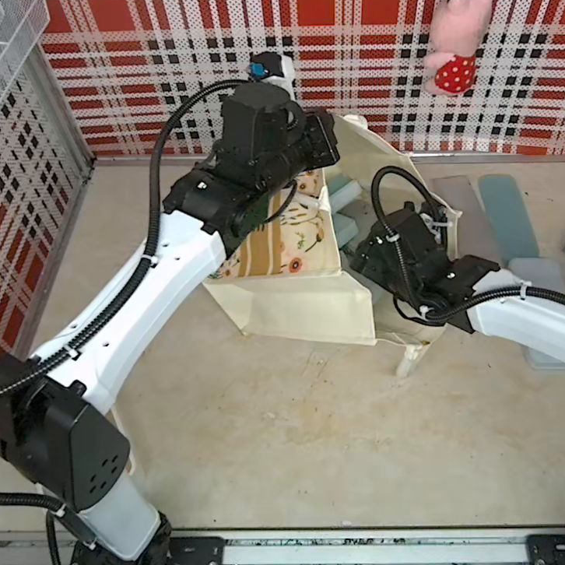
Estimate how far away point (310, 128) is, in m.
0.665
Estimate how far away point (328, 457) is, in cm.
84.8
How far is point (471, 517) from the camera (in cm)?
79.2
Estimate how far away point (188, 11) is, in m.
1.015
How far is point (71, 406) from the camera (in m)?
0.424
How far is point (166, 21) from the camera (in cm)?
102.9
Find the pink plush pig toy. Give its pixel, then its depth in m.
(460, 22), 0.936 m
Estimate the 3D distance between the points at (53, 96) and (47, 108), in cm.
2.6
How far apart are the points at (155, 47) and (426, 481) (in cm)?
87.4
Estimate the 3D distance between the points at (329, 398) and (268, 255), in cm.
25.6
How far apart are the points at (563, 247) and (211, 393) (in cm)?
69.3
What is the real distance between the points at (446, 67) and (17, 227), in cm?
81.9
